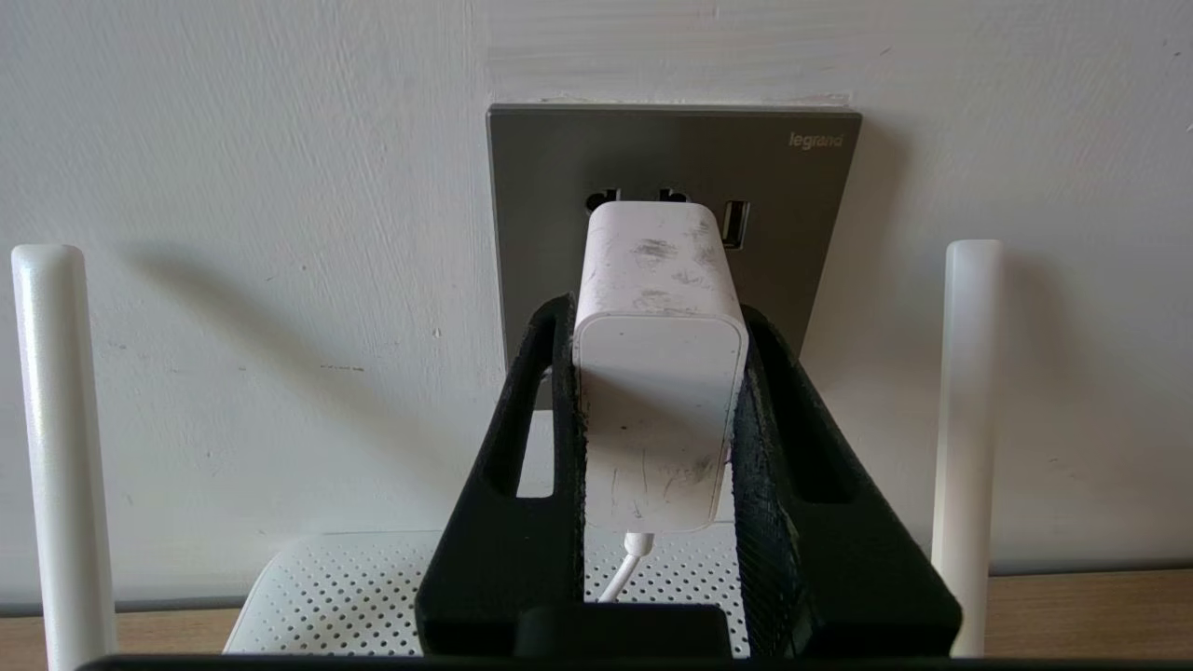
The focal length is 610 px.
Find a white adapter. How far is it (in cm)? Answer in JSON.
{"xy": [660, 338], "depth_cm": 10.1}
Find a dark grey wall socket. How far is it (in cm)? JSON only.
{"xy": [751, 161], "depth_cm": 14.8}
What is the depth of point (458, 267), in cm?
16.7
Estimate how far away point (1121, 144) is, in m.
0.164
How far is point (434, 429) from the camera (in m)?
0.198
